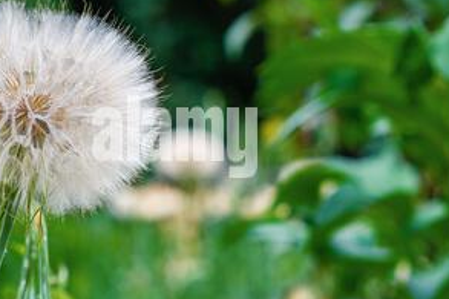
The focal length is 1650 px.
> Need depth of the fluffy seed head sphere near (29, 106) from the camera.
54.1 cm
> Compare pixel (51, 82) with the green leaf near (328, 62): which one is closer to the camera?
pixel (51, 82)
> The green leaf near (328, 62) and the fluffy seed head sphere near (29, 106): distance?
49.7 cm
> What's the range from the camera to pixel (402, 111)?
103.1 cm
> What distance separates pixel (377, 232) from the camera?
104.4 cm
